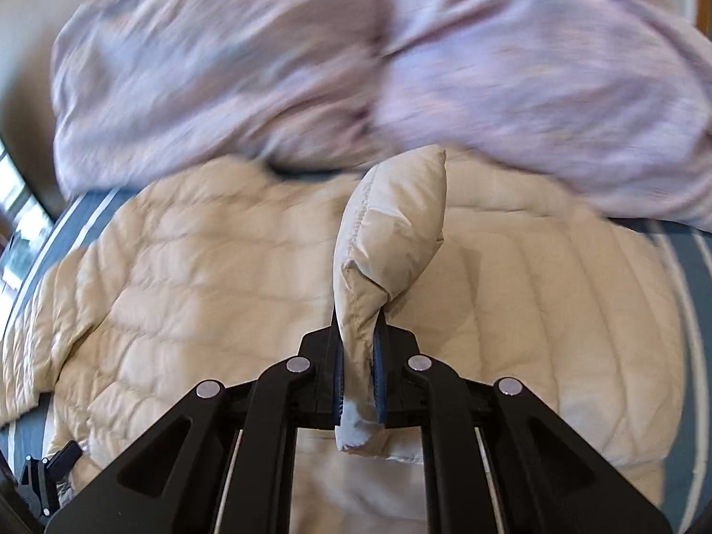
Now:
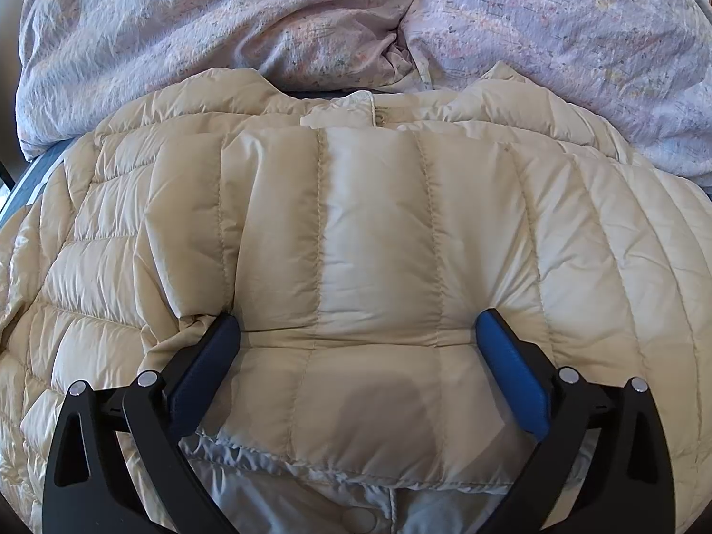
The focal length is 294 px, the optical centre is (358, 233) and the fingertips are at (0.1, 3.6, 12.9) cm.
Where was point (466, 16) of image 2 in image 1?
[419, 101]
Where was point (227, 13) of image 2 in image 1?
[234, 108]
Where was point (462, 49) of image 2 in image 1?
[415, 132]
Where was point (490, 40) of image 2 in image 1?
[439, 122]
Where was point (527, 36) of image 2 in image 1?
[470, 115]
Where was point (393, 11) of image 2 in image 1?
[361, 99]
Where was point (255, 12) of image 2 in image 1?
[255, 110]
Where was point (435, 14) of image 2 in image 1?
[394, 101]
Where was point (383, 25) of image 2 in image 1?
[353, 113]
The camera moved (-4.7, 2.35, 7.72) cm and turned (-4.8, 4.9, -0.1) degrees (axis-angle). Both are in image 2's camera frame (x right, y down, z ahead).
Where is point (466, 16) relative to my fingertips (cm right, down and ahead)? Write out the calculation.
Same point in image 1: (419, 101)
Lens distortion: too large to triangulate
Depth by eye ≈ 17.1 cm
Right of the camera ≈ 8.4 cm
Down from the camera ≈ -16.9 cm
From the fingertips = (right, down, depth) − fingertips = (8.4, -16.9, 17.1) − (0.1, 3.6, 12.9) = (8.3, -20.5, 4.2) cm
Would the fingertips close on that exact spot? no
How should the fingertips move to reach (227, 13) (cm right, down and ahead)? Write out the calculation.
Same point in image 1: (234, 108)
Lens distortion: too large to triangulate
Depth by eye ≈ 16.8 cm
Right of the camera ≈ -10.5 cm
Down from the camera ≈ -17.6 cm
From the fingertips = (right, down, depth) − fingertips = (-10.5, -17.6, 16.8) − (0.1, 3.6, 12.9) = (-10.6, -21.2, 3.9) cm
Would the fingertips close on that exact spot? no
